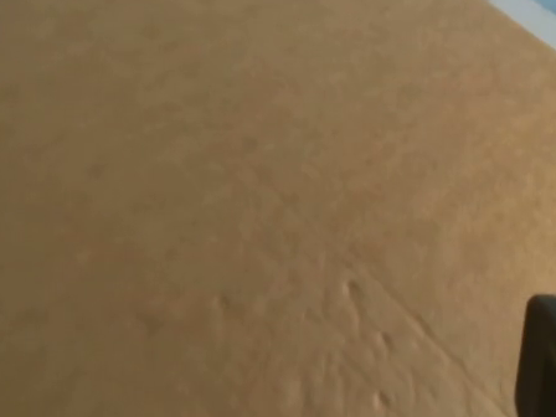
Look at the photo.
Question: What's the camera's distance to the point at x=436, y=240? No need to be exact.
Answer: Its depth is about 0.22 m.

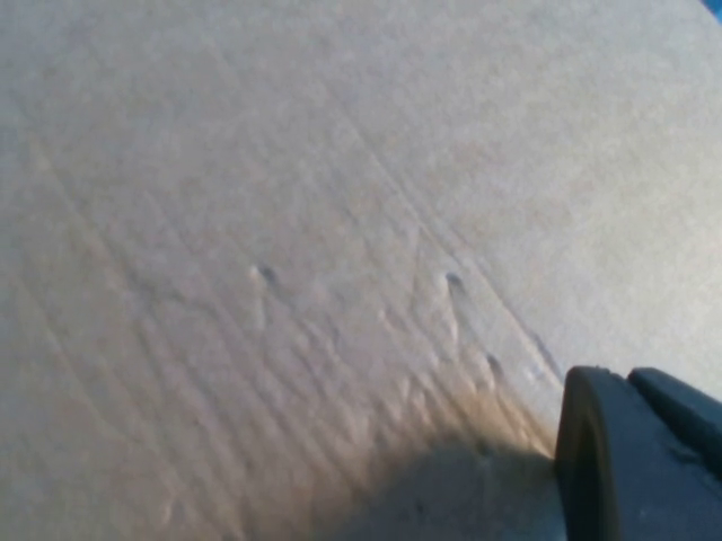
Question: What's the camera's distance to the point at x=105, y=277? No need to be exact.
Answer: Its depth is about 0.11 m.

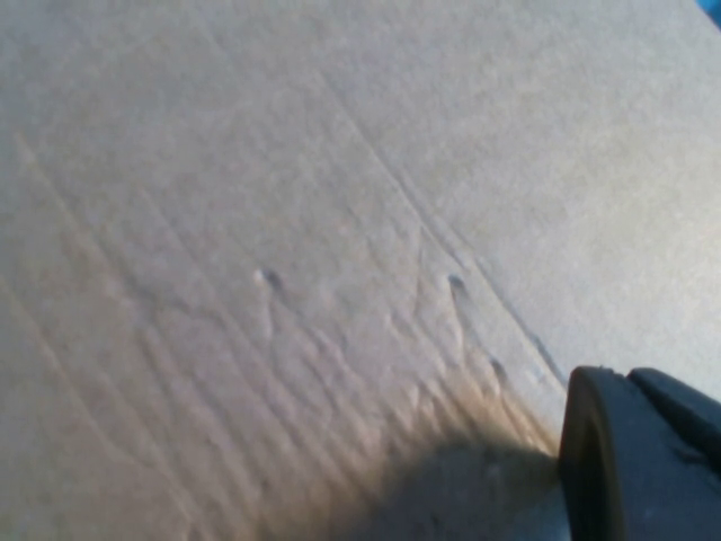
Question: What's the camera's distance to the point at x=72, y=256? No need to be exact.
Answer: Its depth is about 0.10 m.

